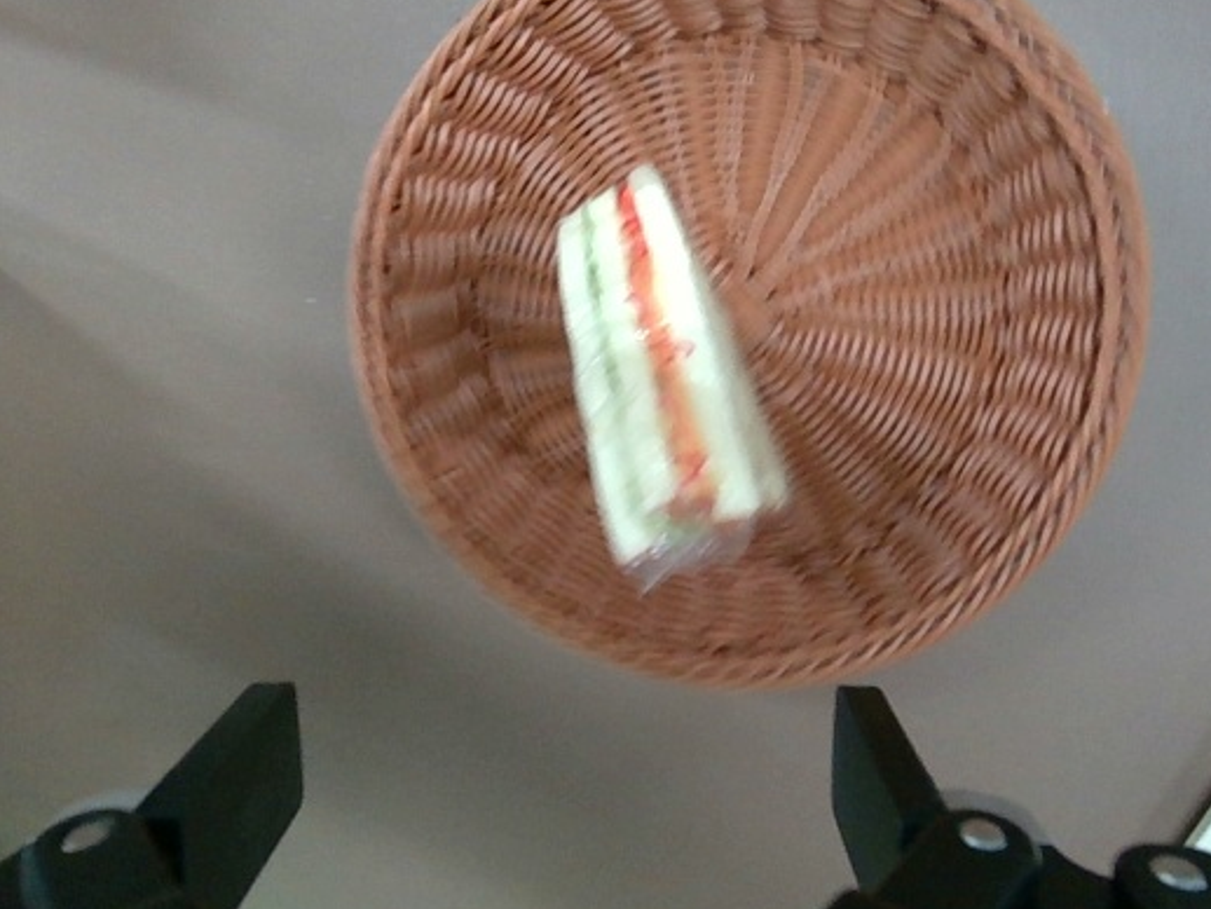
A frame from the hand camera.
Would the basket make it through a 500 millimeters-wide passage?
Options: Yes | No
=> Yes
